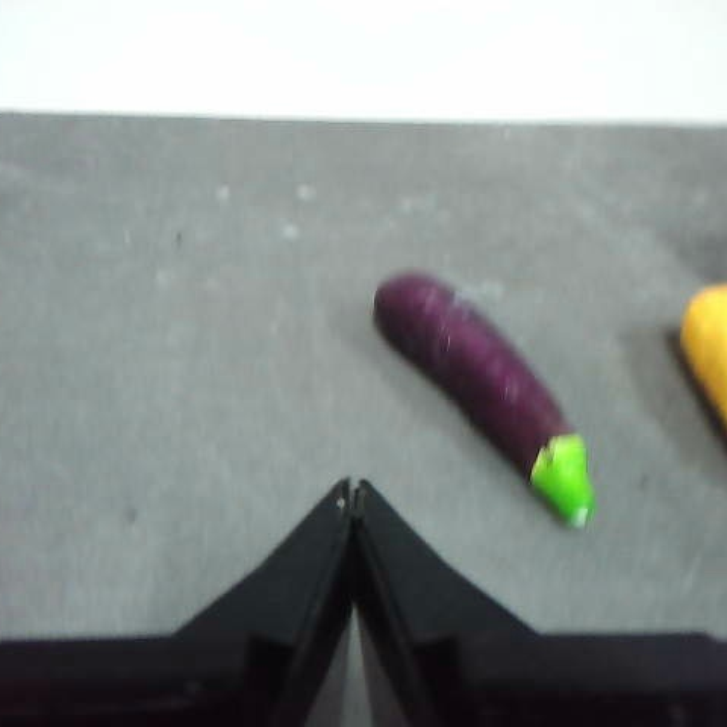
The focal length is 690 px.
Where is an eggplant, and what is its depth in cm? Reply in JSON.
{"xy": [423, 317], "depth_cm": 34.8}
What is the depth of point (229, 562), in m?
0.255
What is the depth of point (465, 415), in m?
0.335
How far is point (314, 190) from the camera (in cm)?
55.8
